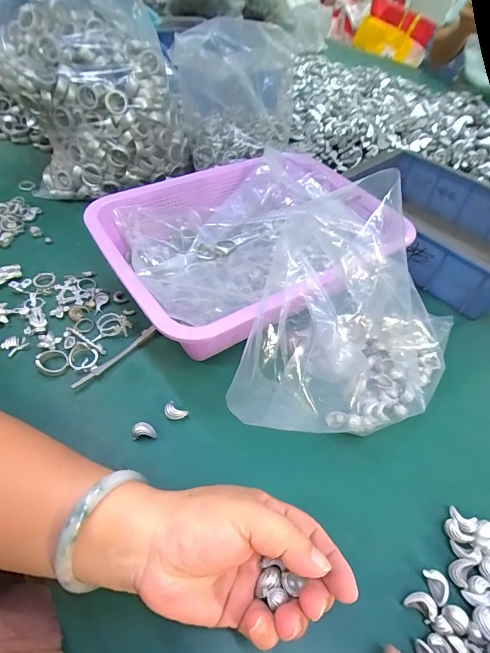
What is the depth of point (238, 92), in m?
0.454
